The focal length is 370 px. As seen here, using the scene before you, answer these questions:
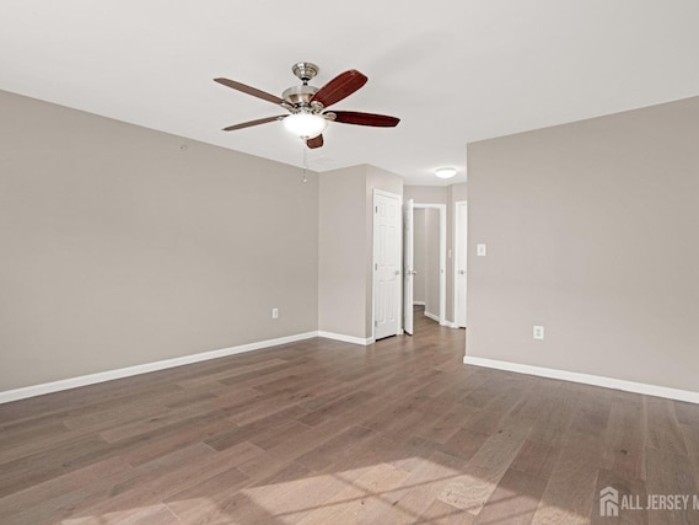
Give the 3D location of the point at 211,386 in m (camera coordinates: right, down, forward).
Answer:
(-1.26, 1.13, 3.32)

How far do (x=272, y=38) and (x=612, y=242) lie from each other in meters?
3.30

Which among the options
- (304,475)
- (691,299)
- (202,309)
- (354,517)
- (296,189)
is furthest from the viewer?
(296,189)

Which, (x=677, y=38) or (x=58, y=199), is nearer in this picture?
(x=677, y=38)

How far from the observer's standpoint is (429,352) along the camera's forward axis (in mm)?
4719

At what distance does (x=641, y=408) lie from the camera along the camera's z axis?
9.74 ft

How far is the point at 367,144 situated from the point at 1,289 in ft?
12.0

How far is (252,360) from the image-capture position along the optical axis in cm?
420

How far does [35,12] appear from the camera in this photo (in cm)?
198

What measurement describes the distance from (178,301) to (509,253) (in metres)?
3.60

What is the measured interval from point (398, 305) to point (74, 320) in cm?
417

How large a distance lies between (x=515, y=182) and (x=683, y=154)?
1286 mm

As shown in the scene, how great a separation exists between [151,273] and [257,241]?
4.54 ft

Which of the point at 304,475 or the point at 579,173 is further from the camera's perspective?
the point at 579,173

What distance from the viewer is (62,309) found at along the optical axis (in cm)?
315

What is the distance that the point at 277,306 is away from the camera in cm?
503

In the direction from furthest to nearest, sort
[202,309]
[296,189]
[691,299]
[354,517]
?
[296,189], [202,309], [691,299], [354,517]

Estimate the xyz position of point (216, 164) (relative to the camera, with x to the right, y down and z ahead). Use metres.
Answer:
(-1.58, -1.16, 4.32)

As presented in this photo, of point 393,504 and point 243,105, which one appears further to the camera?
point 243,105

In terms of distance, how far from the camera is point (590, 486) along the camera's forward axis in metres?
1.94

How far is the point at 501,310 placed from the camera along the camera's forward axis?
4011mm

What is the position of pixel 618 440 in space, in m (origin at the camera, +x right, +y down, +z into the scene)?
(1.73, 1.15, 2.44)

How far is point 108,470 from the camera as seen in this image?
1979 mm
